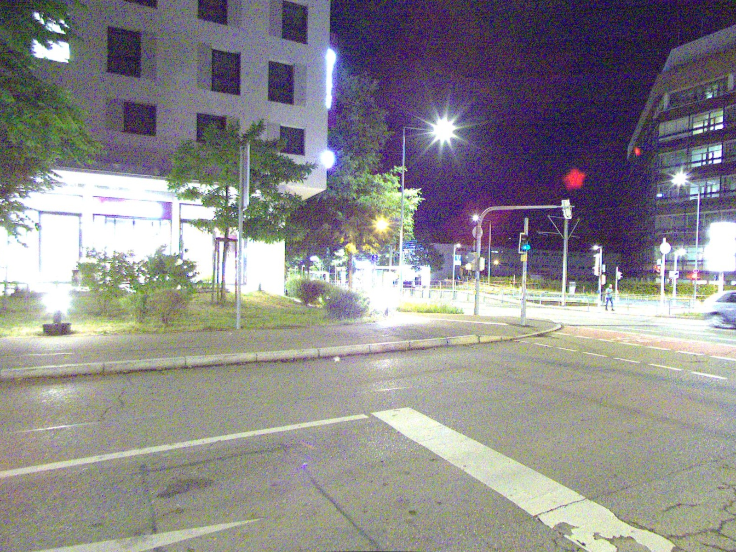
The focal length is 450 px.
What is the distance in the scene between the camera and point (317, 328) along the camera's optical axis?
392 inches

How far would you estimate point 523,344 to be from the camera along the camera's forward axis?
9946mm

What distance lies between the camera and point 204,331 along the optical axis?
342 inches

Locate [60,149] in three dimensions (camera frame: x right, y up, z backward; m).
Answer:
(-5.78, 2.29, -8.68)

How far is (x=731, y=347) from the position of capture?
10115 millimetres

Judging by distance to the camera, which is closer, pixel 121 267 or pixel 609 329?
pixel 121 267

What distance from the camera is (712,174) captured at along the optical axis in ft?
172

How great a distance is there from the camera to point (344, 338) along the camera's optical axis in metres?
8.93

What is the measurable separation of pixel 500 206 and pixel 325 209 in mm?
16738

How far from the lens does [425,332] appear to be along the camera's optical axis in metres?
9.96

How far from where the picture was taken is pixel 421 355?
8.16 metres

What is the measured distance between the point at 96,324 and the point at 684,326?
17.6 metres

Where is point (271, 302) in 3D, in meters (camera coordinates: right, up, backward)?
(-3.31, -0.88, -15.65)

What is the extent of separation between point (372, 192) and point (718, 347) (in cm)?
2135

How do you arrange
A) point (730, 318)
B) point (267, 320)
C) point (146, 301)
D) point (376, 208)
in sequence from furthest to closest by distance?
point (376, 208), point (730, 318), point (267, 320), point (146, 301)

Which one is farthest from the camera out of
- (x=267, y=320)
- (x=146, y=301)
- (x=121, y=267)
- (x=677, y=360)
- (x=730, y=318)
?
(x=730, y=318)

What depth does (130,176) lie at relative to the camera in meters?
16.9

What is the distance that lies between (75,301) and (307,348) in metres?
8.25

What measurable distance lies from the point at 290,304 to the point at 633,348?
10.7 metres

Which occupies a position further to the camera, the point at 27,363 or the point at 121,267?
the point at 121,267

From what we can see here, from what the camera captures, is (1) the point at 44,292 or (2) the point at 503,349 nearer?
(2) the point at 503,349

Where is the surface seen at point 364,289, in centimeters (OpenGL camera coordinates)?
(-10, -38, -1355)

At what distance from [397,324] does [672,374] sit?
18.6ft
